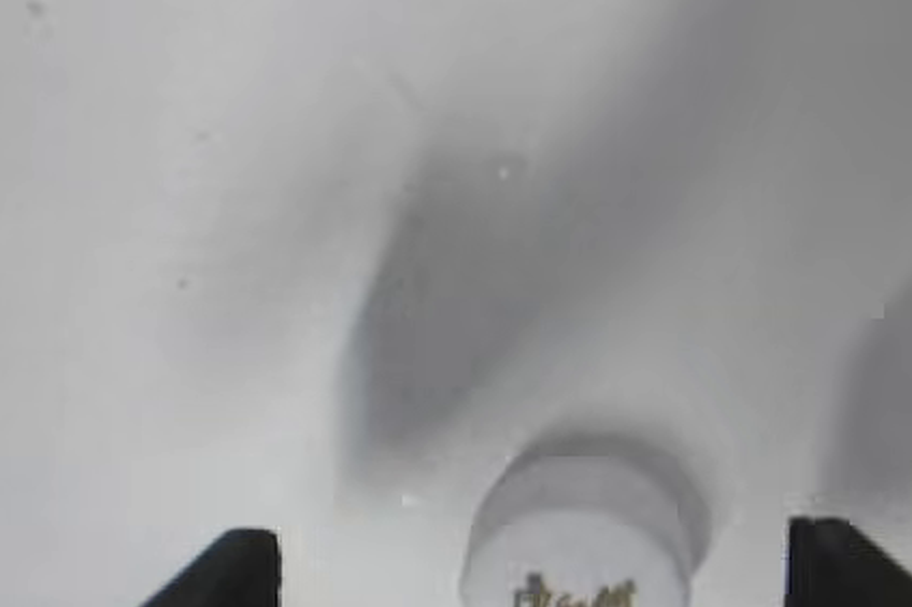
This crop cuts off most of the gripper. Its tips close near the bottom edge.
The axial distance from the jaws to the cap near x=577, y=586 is 0.7 cm.
